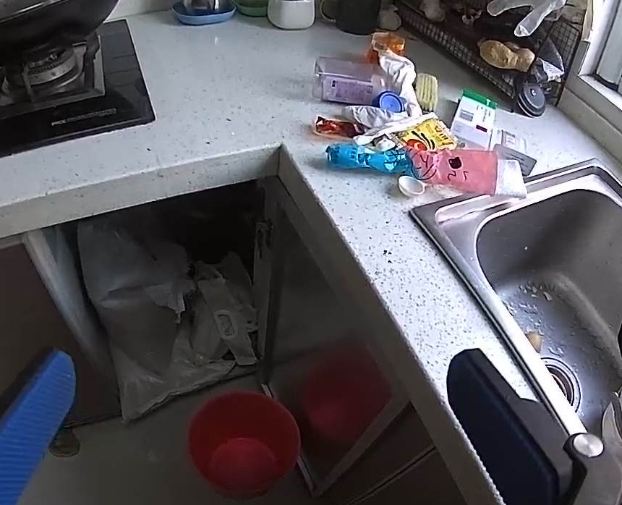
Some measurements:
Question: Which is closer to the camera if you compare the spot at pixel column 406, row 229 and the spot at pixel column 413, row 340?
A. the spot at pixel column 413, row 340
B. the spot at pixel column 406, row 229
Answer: A

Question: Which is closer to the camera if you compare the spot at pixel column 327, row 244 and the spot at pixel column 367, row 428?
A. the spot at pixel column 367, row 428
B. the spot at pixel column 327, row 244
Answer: B

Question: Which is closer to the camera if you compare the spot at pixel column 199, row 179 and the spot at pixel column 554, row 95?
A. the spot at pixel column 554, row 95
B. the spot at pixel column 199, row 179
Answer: B

